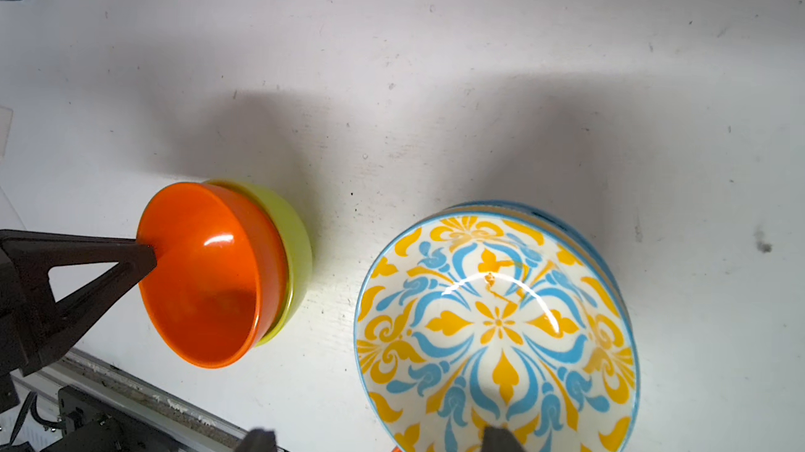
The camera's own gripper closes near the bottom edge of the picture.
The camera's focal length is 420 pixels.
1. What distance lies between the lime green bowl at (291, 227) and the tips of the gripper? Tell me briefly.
That's about 7.7 inches.
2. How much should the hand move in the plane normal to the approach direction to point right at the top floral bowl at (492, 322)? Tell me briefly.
Go 2.4 inches to the right and 2.3 inches down.
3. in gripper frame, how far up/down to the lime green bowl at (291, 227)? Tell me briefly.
Shift 1.7 inches down.
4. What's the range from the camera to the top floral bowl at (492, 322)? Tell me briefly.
Close to 8.6 inches.
